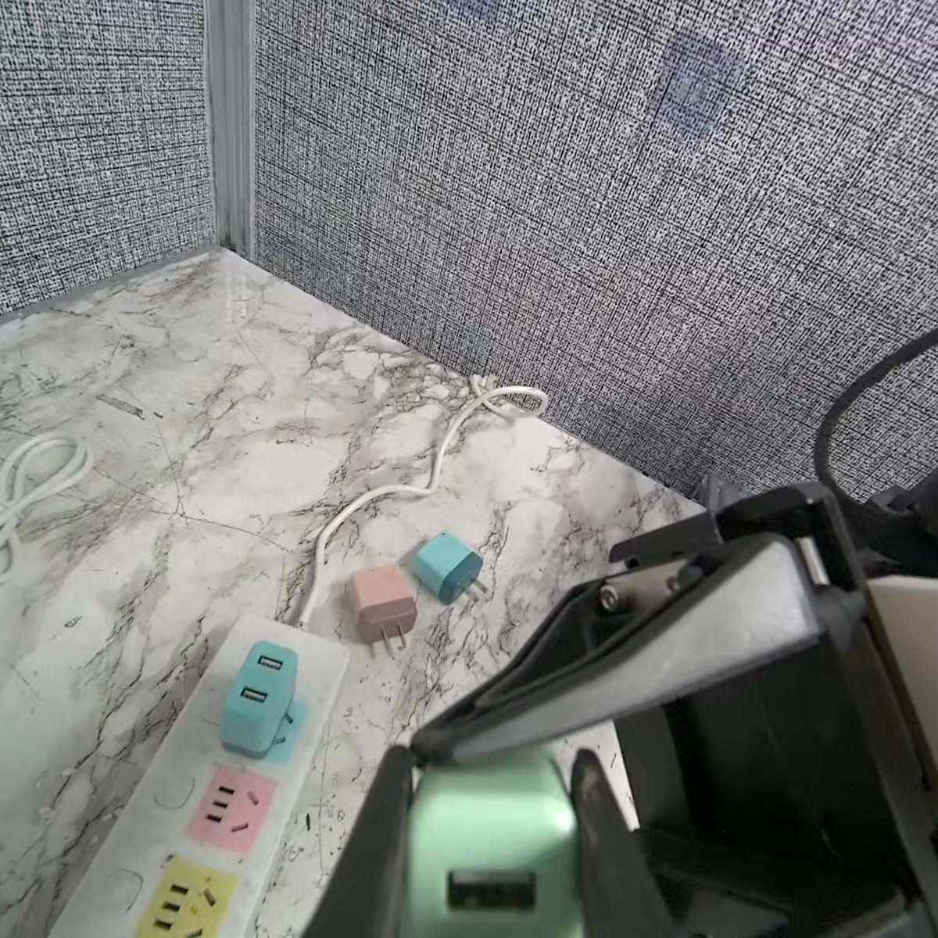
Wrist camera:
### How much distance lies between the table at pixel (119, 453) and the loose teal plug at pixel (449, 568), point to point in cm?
Around 27.9 centimetres

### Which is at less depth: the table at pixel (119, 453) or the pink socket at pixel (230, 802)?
The pink socket

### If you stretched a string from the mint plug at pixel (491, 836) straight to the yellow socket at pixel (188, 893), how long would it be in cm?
Around 25.7 centimetres

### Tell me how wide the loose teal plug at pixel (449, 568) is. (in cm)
Around 4.8 centimetres

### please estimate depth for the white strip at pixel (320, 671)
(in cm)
Around 32.9 centimetres

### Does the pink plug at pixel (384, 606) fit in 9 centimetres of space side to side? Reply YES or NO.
YES

